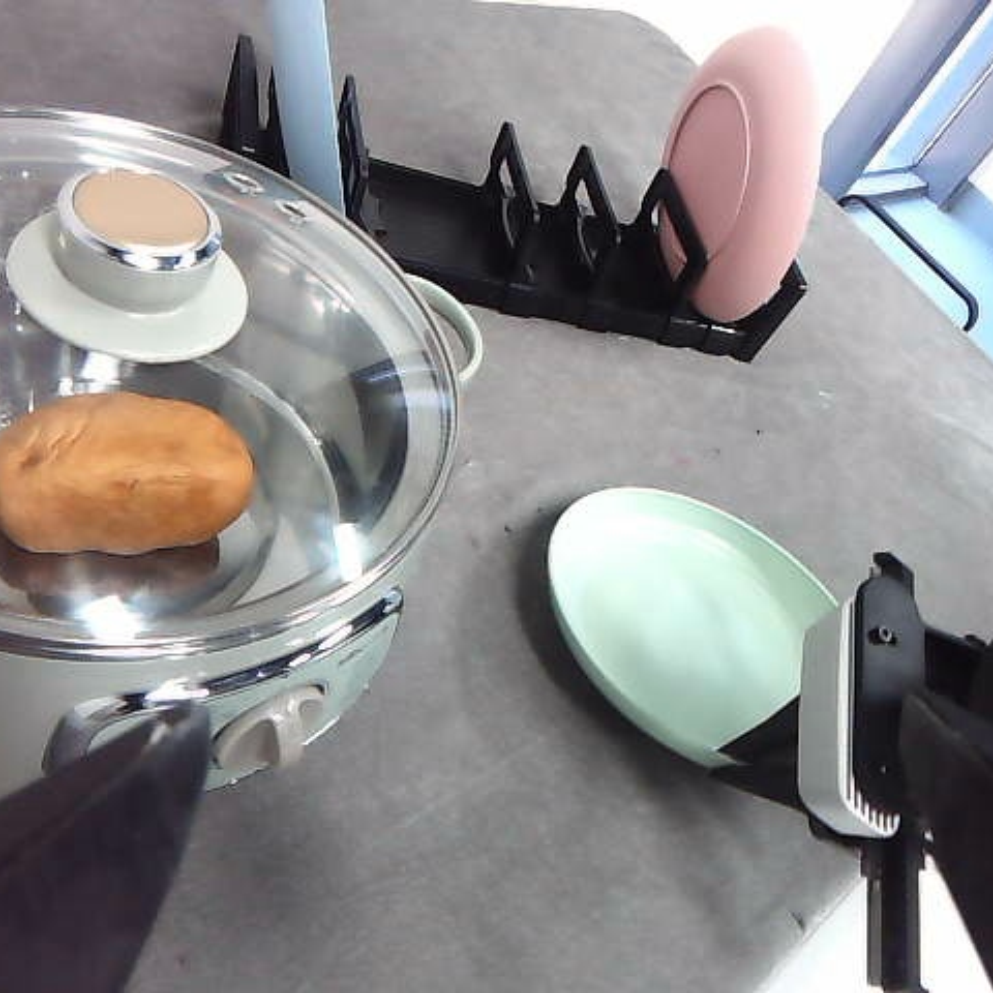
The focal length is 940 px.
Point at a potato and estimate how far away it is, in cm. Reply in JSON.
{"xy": [121, 474], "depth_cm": 34.3}
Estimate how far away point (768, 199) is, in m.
0.62
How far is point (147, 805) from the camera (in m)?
0.10
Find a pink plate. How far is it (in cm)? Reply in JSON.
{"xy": [741, 143], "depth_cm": 63.0}
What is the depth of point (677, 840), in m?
0.46
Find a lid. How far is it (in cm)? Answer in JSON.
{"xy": [334, 439], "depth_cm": 44.2}
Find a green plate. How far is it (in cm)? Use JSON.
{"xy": [687, 609], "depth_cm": 56.1}
